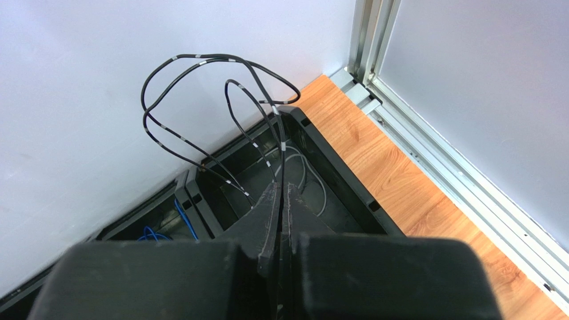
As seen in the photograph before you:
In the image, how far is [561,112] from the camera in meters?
0.212

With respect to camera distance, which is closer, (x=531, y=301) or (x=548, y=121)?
(x=548, y=121)

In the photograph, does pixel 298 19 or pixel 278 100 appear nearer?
pixel 298 19

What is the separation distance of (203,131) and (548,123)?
0.970 feet

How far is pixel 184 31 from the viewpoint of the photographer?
18.7cm

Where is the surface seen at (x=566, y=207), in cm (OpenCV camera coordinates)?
(26.3, 4.5, 26.2)

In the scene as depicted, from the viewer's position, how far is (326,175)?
281 mm

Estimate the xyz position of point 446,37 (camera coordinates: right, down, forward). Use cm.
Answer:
(14.7, -10.8, 25.2)

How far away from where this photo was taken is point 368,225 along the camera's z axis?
24.4cm

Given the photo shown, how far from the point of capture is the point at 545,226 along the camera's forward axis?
294mm

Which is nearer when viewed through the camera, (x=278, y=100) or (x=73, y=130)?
(x=73, y=130)

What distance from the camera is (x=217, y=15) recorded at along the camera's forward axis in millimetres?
193

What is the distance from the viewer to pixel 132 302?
30 millimetres

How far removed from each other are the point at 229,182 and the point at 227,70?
11.9cm

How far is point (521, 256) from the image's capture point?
0.944ft

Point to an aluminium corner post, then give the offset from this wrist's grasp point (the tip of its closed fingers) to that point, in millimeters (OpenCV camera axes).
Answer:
(367, 33), offset (94, -153, 158)

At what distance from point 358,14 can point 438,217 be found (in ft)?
0.722
